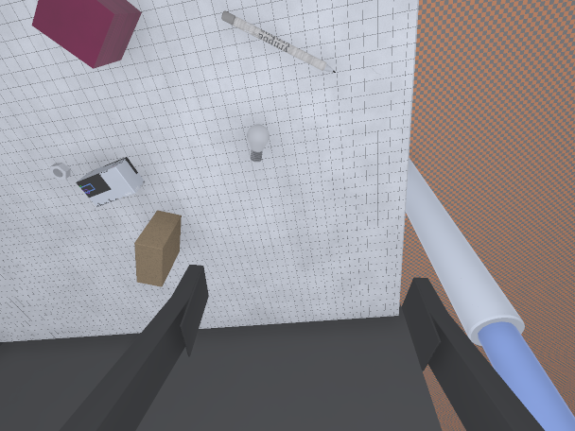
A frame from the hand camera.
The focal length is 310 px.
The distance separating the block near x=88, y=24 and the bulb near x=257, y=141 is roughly 180mm.
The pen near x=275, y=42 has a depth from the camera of 308mm.
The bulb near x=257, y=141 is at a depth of 348mm.
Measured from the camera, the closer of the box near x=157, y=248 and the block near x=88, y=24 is the block.
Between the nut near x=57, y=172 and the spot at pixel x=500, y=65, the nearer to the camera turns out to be the nut near x=57, y=172.
